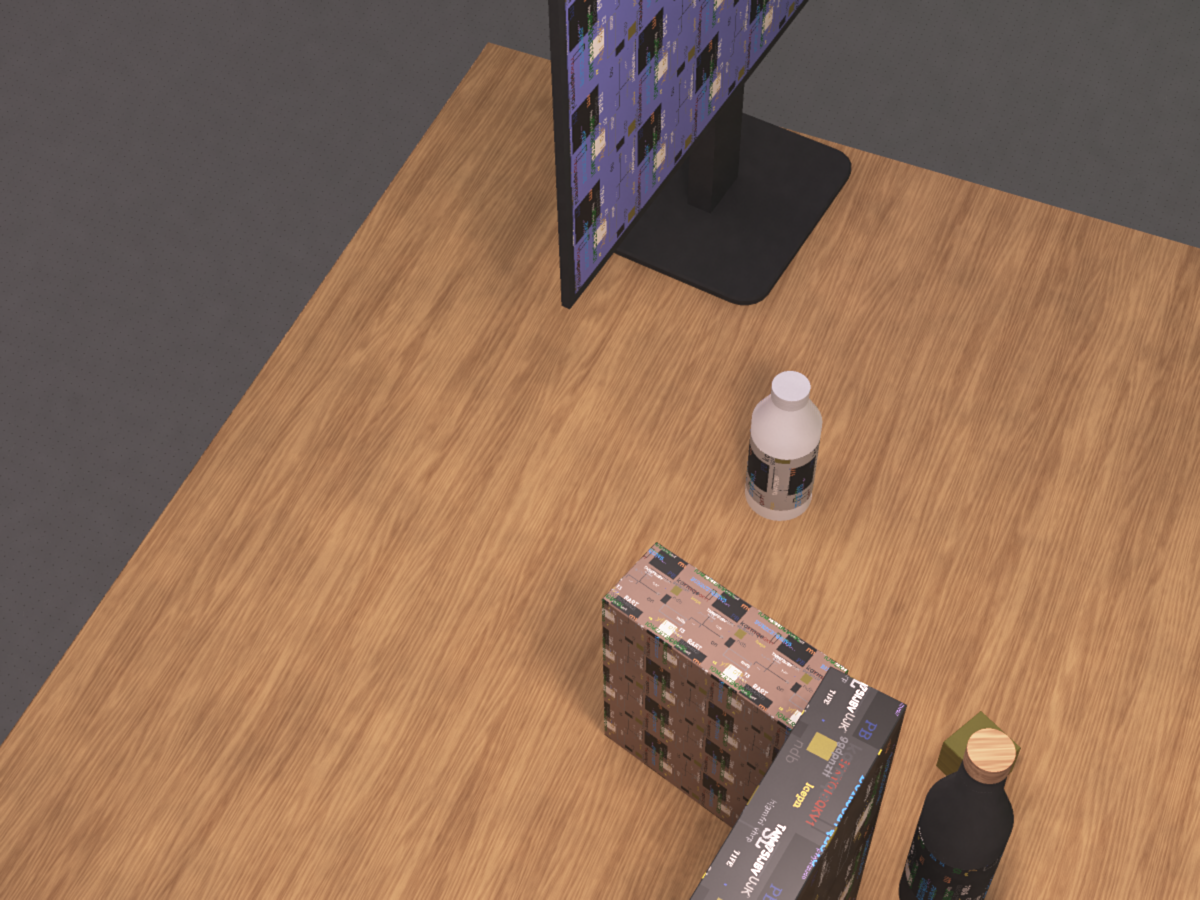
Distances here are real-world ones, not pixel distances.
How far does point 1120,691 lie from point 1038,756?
0.09m

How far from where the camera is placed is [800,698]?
1193mm

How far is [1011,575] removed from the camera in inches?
58.44

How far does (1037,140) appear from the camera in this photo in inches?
121.33

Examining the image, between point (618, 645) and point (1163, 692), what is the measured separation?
45.4cm

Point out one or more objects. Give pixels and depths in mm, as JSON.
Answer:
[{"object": "monitor", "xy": [650, 122], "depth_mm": 1448}, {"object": "box", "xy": [701, 681], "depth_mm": 1222}]

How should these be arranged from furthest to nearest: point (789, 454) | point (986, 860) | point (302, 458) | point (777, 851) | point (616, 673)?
point (302, 458) → point (789, 454) → point (616, 673) → point (986, 860) → point (777, 851)

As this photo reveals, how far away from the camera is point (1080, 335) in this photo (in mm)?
1633

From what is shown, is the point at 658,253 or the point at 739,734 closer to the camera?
the point at 739,734

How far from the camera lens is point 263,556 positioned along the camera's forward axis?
1.50 m

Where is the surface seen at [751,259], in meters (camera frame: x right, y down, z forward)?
(0.140, -0.176, 1.678)

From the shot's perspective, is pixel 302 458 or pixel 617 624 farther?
pixel 302 458

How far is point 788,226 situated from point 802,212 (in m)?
0.02

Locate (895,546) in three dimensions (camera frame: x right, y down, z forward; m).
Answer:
(0.244, 0.080, 1.502)

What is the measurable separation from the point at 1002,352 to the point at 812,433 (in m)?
0.28

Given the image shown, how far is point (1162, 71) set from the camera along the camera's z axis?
317.8 centimetres

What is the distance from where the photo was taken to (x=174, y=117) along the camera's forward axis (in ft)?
10.30

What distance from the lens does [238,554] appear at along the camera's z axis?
150.5cm
